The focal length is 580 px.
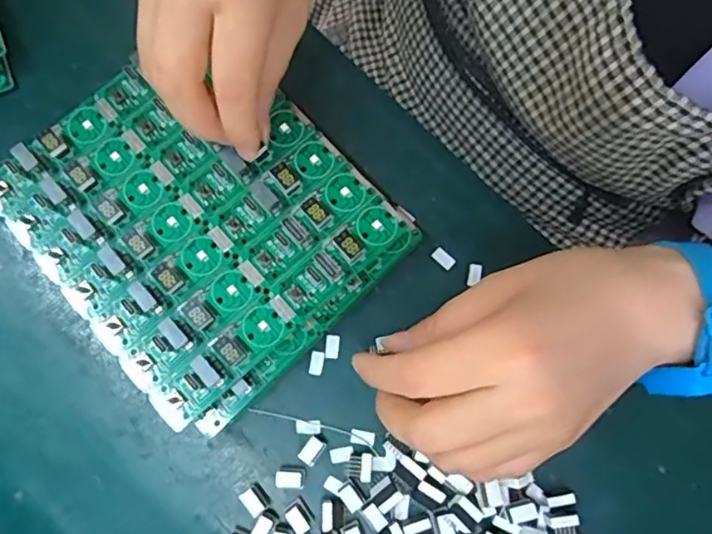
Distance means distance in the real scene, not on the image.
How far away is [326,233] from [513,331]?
3.92 inches

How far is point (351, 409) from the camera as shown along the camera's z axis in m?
0.28

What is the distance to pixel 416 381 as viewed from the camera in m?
0.22

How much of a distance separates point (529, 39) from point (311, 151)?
117 millimetres

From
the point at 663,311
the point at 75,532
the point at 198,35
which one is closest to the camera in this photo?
the point at 198,35

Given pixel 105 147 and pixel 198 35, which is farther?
pixel 105 147

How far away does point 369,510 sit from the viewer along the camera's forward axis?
26.5cm

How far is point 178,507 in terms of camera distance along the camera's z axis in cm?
27.0

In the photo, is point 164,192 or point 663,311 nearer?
point 663,311

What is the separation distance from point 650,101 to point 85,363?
0.913 ft

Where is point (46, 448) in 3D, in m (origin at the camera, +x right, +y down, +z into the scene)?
(-0.146, 0.086, 0.271)

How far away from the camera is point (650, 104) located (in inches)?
9.27

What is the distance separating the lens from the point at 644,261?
237 millimetres

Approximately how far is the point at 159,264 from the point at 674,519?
26.2 cm

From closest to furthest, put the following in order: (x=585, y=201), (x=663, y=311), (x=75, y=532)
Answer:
1. (x=663, y=311)
2. (x=75, y=532)
3. (x=585, y=201)

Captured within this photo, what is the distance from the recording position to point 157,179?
271mm

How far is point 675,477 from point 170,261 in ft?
0.83

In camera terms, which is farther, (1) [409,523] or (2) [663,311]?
(1) [409,523]

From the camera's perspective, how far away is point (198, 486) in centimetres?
27.3

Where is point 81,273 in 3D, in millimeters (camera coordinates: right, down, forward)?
(-125, 3, 261)

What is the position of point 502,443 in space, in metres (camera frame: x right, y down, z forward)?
(0.054, 0.065, 0.218)

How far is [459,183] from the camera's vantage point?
11.86 inches

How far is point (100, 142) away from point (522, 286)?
20.3 centimetres
